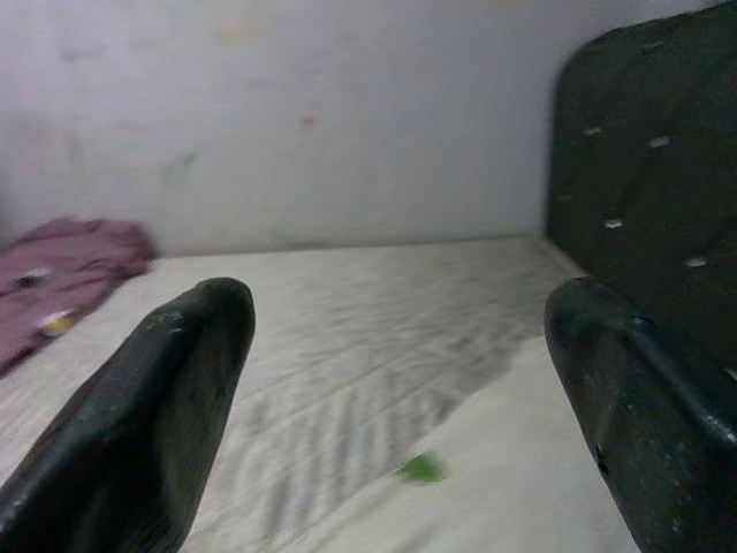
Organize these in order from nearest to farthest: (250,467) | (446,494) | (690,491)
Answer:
(690,491) < (446,494) < (250,467)

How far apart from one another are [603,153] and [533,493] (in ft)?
2.798

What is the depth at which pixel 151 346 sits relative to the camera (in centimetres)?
6.8

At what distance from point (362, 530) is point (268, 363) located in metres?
0.531

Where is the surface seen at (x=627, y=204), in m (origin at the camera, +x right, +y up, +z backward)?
(0.513, 0.144, -0.931)

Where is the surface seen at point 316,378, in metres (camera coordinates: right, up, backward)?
(-0.098, -0.183, -0.837)

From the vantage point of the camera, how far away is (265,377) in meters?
0.847

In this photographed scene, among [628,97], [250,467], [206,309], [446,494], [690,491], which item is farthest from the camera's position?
[628,97]

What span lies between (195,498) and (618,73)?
1120 millimetres

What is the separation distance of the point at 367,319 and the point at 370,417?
320mm

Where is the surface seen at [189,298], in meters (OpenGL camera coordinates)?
(-0.032, -0.004, -0.082)

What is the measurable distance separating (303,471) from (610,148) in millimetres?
878

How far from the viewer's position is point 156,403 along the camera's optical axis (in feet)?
0.199

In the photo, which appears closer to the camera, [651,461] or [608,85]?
[651,461]

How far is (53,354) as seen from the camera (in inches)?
38.67

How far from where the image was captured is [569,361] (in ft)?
0.293

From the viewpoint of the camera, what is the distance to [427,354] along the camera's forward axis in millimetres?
885

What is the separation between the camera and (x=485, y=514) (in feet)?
1.248

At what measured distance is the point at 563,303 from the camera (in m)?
0.093

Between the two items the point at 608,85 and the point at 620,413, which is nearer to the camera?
the point at 620,413

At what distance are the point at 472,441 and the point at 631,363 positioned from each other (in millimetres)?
424

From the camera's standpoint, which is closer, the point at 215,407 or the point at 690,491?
the point at 690,491

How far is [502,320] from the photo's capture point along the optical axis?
0.980 meters
